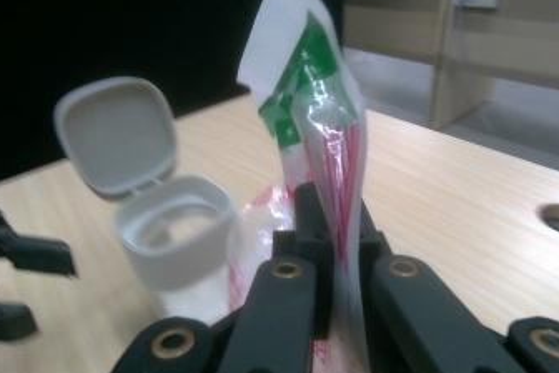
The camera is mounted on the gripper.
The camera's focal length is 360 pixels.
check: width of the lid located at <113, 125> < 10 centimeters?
Yep.
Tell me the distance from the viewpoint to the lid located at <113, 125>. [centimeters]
24.9 centimeters.
